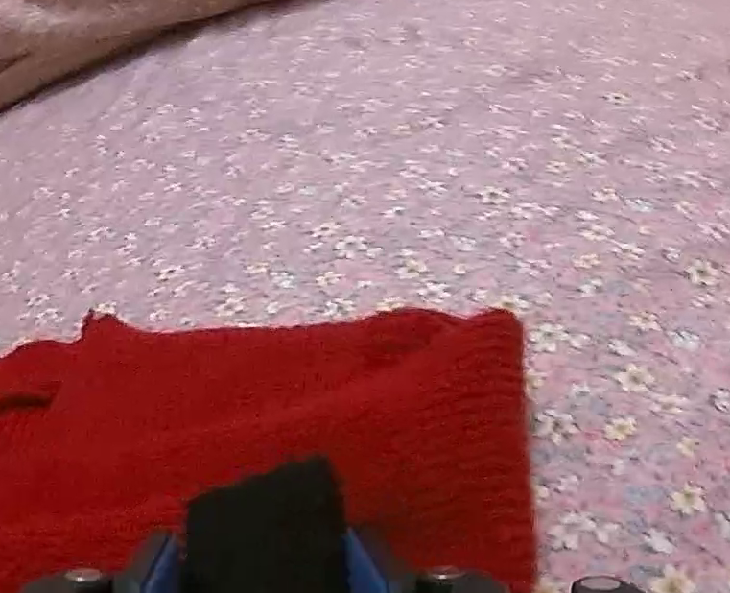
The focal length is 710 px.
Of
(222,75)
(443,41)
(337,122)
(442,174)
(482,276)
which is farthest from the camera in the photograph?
(222,75)

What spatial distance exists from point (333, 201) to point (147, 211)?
11.2cm

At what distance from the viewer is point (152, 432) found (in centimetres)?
22.0

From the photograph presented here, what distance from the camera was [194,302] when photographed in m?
0.290

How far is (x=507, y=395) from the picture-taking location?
0.180 metres

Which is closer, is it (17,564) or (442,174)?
(17,564)

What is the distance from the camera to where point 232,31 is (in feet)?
1.850

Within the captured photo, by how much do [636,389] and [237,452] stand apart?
4.69 inches

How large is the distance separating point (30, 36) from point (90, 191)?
0.248m

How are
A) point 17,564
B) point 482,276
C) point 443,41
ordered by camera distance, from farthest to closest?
point 443,41, point 482,276, point 17,564

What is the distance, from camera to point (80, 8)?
0.555 metres

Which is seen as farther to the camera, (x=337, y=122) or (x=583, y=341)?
(x=337, y=122)

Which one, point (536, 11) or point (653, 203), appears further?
point (536, 11)

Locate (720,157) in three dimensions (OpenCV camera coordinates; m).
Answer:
(0.157, -0.063, 0.282)

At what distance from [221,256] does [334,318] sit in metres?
0.077

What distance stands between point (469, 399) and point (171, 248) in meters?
0.201

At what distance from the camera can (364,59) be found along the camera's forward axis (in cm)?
45.0

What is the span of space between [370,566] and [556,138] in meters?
0.257

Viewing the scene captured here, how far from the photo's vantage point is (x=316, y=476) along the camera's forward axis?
0.157m

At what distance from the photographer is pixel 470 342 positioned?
19.3cm

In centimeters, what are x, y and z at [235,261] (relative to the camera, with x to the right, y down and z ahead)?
(-5.6, -1.6, 30.6)

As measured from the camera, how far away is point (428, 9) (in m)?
0.493

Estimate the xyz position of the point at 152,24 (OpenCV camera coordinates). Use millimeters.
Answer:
(-178, -243, 577)
